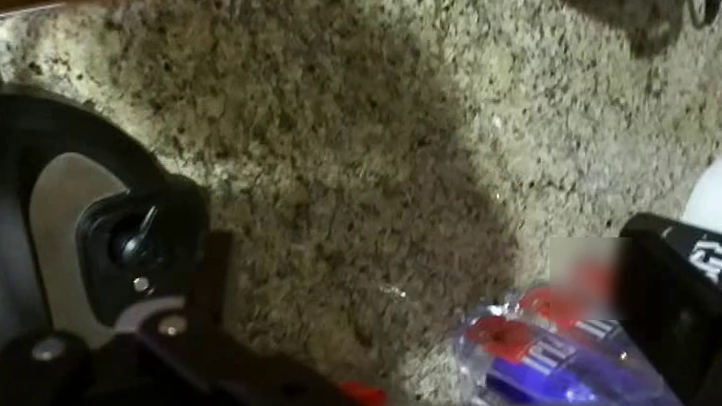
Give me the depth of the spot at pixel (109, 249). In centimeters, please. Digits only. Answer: 38.4
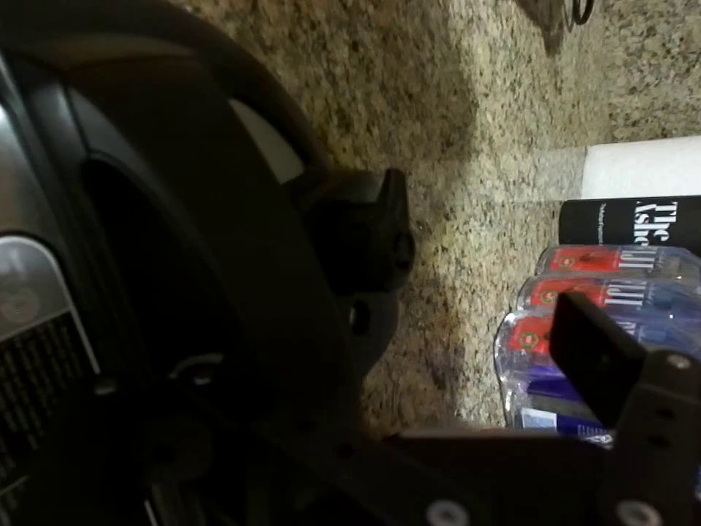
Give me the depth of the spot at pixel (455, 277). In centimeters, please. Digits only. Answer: 40.2
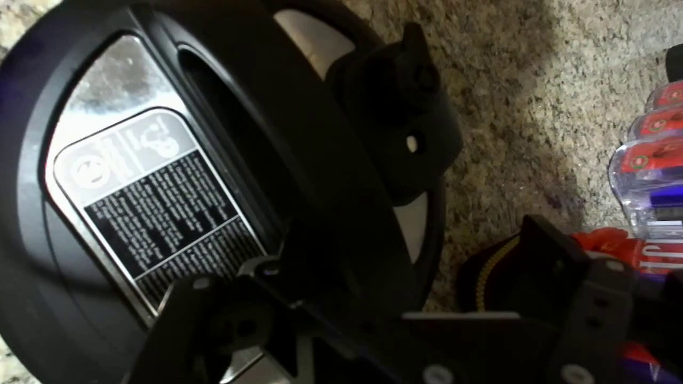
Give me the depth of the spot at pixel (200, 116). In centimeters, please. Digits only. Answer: 12.9
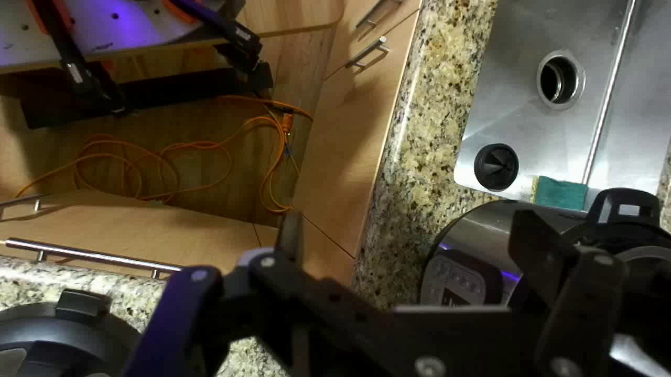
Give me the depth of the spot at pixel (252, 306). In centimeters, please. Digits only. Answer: 11.2
